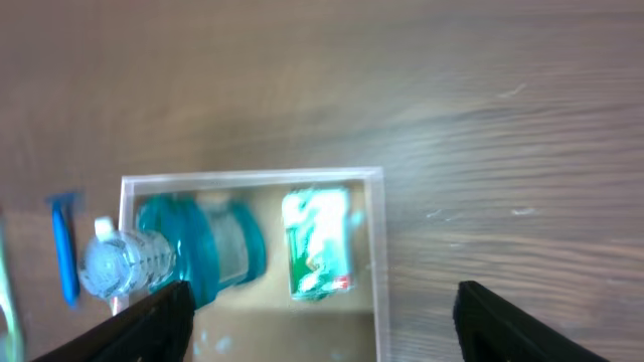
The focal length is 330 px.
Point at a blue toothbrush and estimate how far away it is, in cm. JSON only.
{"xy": [61, 201], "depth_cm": 36.4}
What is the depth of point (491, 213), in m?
0.288
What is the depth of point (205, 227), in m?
0.214
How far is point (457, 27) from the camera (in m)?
0.311
